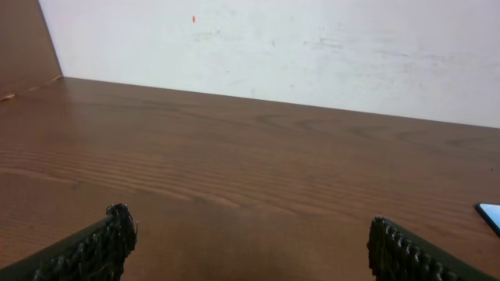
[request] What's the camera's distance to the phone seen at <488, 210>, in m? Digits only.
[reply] 0.342
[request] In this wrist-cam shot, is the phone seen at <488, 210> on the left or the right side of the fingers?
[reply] right
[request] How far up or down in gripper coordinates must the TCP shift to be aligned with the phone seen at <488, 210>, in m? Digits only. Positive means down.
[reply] 0.164
